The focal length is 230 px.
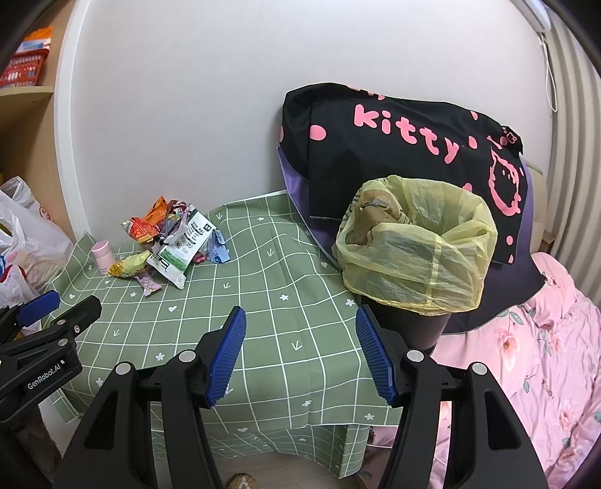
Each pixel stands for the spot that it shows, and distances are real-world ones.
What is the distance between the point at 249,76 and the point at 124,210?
442 mm

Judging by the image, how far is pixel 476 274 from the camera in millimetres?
250

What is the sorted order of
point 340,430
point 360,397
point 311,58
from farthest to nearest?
1. point 311,58
2. point 340,430
3. point 360,397

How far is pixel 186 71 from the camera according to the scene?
0.35m

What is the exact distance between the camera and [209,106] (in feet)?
1.34

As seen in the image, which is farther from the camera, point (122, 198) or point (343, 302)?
point (122, 198)

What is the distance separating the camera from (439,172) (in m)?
0.45

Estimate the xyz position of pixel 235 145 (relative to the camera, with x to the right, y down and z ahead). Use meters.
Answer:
(-0.147, -0.244, 0.470)

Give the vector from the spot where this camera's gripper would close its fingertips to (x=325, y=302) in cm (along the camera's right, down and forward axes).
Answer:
(3.7, 4.0, 22.6)

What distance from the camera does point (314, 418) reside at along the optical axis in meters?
0.27

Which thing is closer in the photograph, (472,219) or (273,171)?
(472,219)

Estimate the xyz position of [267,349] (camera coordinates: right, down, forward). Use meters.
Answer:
(-0.043, 0.124, 0.280)

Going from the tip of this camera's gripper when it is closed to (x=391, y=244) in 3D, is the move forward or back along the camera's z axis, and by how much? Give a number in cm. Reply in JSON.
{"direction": "forward", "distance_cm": 15.3}

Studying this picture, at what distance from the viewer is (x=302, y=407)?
26.0cm

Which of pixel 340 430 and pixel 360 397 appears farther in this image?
pixel 340 430

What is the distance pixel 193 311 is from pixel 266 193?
331mm

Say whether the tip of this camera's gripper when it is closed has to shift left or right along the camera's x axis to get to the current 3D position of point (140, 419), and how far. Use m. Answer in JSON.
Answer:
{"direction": "left", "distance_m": 0.051}

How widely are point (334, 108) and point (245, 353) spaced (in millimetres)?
485

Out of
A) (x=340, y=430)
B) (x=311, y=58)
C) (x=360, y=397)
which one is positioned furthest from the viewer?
(x=311, y=58)

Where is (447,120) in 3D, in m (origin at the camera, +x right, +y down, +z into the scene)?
(0.419, -0.377, 0.486)

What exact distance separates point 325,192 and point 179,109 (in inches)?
14.87

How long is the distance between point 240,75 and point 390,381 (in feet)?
1.86

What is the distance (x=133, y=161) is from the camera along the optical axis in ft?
1.35

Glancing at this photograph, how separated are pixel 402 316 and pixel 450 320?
225mm

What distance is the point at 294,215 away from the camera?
20.35 inches

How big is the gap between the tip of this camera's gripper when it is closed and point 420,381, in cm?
8.0

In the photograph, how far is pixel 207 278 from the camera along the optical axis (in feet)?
1.34
